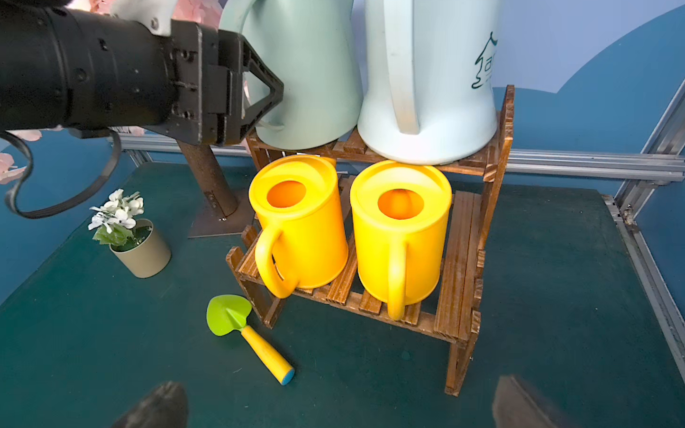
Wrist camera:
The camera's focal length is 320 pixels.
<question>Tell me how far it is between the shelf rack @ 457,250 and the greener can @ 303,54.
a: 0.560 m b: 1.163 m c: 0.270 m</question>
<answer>c</answer>
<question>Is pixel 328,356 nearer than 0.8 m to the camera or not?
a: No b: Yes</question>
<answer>b</answer>
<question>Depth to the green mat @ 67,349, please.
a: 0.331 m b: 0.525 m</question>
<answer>b</answer>
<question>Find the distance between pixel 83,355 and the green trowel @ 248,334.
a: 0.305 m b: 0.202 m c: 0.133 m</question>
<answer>a</answer>
